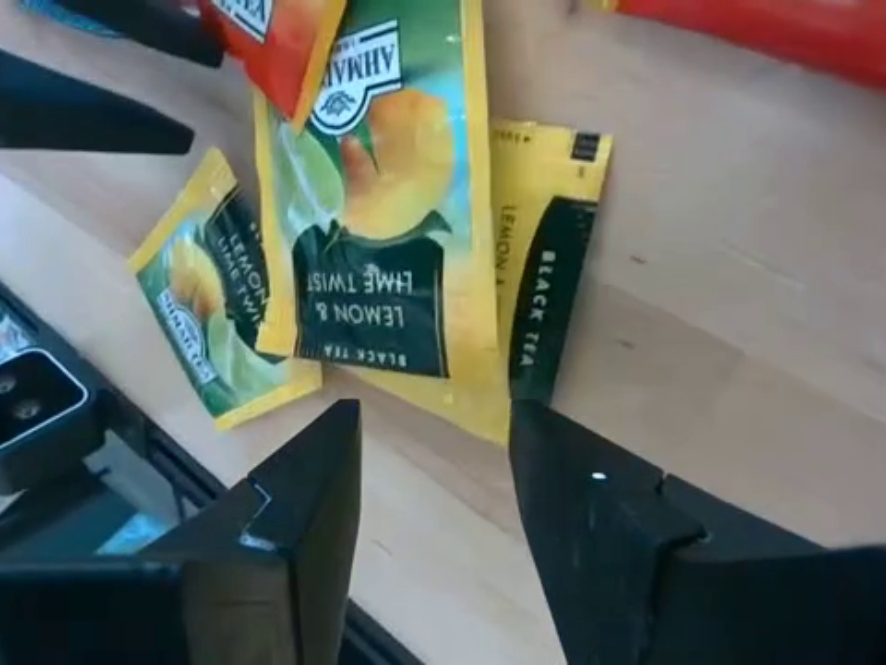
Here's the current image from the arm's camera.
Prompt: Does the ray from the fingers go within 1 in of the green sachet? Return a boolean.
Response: False

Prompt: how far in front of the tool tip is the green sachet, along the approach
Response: 0.9 in

